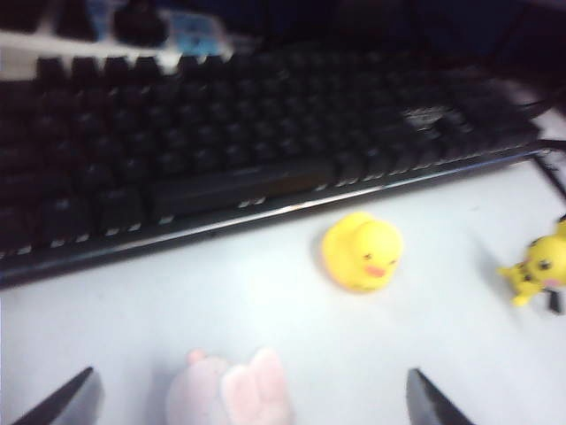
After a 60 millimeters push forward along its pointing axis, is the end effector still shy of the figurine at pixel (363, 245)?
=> Yes.
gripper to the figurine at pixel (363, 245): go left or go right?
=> Right.
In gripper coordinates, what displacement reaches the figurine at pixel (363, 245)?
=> Right: 47 millimeters, down: 42 millimeters, forward: 118 millimeters.
